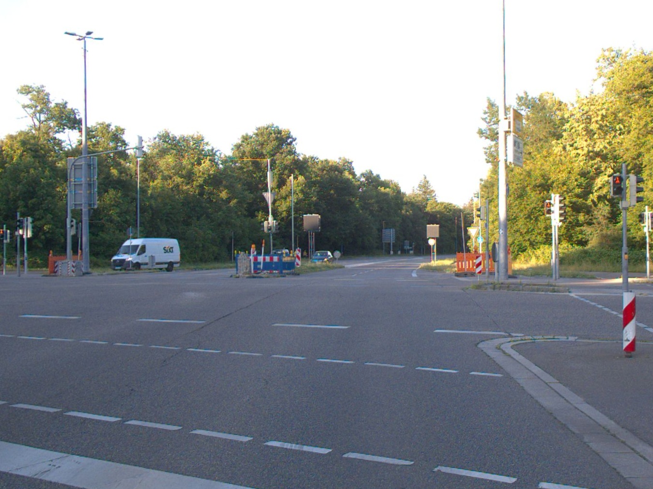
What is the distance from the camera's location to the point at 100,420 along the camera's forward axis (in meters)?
6.94

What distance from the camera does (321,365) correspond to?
9612mm

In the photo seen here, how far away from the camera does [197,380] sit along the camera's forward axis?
28.9 ft

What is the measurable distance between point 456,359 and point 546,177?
53591 millimetres

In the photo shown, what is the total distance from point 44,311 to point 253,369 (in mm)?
10531

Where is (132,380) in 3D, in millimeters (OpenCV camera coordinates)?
(-2116, 1426, 8788)

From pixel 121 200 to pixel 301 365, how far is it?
2937 inches

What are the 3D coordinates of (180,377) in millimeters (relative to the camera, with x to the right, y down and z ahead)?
(-1621, 1421, 8876)

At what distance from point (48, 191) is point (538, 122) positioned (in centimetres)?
4540

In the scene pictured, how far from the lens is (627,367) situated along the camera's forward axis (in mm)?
9060

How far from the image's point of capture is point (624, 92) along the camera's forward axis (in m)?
53.9

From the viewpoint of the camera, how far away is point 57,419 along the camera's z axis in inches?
274

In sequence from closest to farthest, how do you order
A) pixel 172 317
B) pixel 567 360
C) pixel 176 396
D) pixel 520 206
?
pixel 176 396 → pixel 567 360 → pixel 172 317 → pixel 520 206

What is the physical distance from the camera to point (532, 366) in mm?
9423

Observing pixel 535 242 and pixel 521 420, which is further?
pixel 535 242

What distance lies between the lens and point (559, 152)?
2914 inches

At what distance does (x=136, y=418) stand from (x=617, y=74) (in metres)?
64.4

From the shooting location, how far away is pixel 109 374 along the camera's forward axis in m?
9.26

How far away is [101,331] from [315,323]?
12.1ft

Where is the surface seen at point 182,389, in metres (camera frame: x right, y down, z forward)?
(-1.49, 1.43, 8.26)

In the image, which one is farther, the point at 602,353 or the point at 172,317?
the point at 172,317

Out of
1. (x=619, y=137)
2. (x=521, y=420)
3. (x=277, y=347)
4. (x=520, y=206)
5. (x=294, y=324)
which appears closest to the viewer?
(x=521, y=420)

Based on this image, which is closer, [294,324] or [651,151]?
[294,324]
